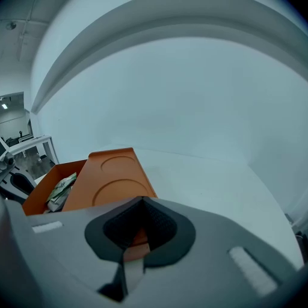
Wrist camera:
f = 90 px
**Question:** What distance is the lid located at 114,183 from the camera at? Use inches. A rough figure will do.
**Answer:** That's 6in.

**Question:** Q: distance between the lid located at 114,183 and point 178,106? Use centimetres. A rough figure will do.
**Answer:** Close to 38cm.

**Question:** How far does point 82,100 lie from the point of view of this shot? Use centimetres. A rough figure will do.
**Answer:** Roughly 52cm from the viewpoint.

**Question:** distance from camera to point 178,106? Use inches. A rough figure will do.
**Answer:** 14in or so.

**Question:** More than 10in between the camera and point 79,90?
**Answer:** Yes

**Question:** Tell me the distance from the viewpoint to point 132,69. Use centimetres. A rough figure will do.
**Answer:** Its depth is about 35cm.

